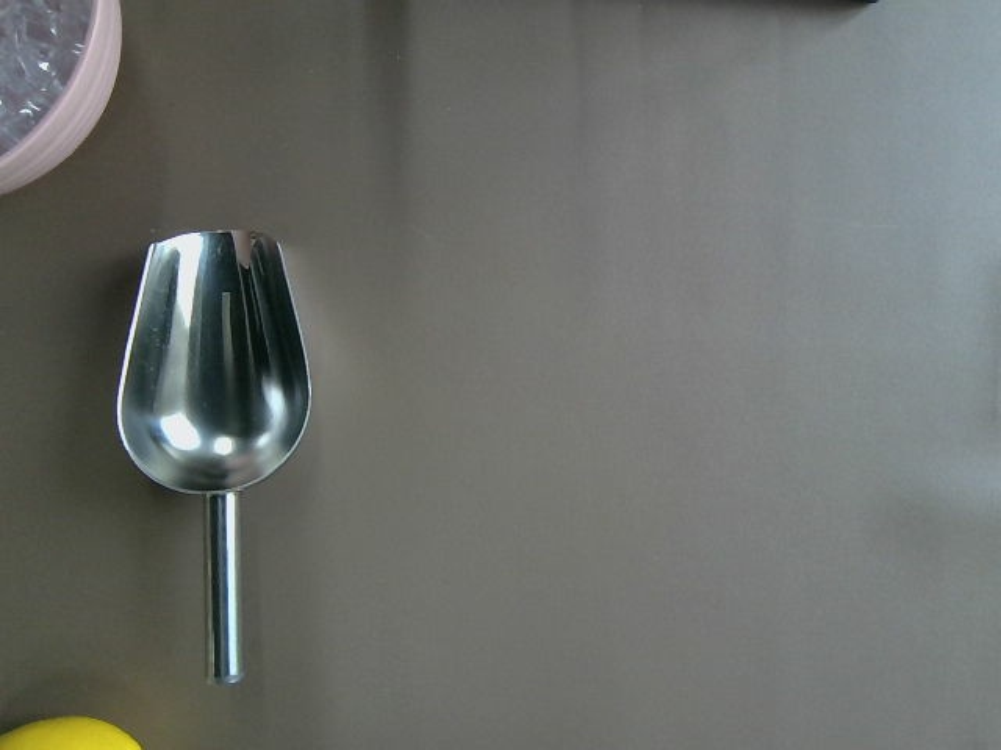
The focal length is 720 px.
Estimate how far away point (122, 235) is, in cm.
41.0
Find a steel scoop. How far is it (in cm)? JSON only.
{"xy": [213, 389], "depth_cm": 39.7}
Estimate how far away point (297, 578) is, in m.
0.421
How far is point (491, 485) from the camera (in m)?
0.432
